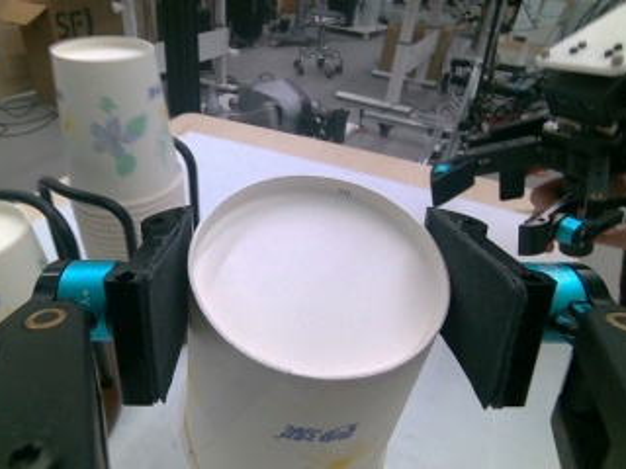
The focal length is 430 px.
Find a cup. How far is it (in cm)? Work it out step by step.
Pixel: (315, 294)
Edges: (190, 322), (443, 322)
Size in the image = 443 - 190 = 253 px
True size ≈ 5.0 cm
Distance from the camera = focal length · true size / size in the image = 430 · 5.0 / 253 = 8.5 cm
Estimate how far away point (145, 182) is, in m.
0.249
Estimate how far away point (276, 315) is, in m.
0.084
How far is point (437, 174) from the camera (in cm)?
30.9
